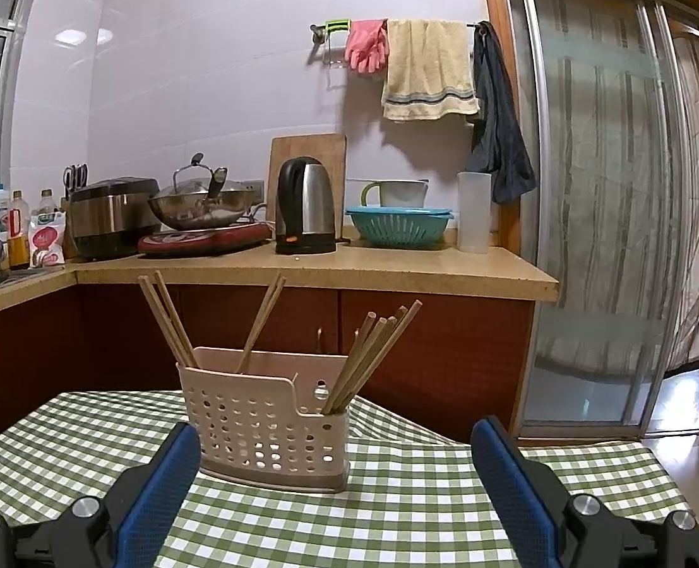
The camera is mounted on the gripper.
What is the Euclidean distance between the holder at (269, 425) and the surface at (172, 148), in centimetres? 132.8 centimetres.
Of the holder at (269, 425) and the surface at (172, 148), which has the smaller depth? The holder at (269, 425).
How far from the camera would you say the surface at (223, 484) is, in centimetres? 39.2 centimetres.
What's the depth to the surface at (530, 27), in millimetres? 1088 millimetres.
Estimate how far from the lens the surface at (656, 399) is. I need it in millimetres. 1260 millimetres.
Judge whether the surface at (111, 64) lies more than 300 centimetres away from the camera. No.
